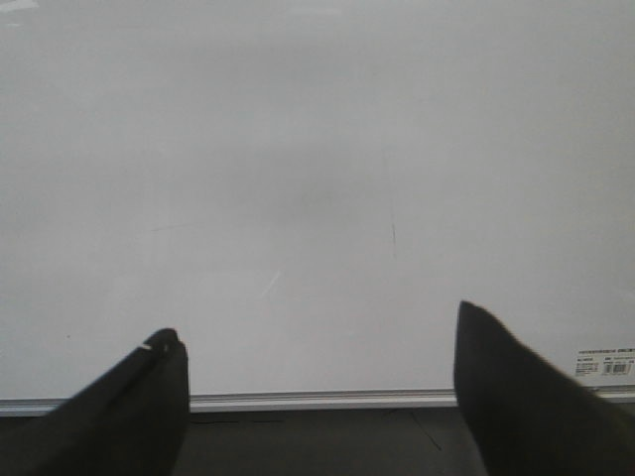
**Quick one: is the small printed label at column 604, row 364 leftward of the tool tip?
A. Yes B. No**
B

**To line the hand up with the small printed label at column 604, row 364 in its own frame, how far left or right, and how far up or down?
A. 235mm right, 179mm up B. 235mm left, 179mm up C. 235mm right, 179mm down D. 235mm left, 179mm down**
C

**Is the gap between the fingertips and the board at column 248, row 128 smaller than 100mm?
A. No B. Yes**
A

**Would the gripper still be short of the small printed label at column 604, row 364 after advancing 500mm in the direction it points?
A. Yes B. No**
B

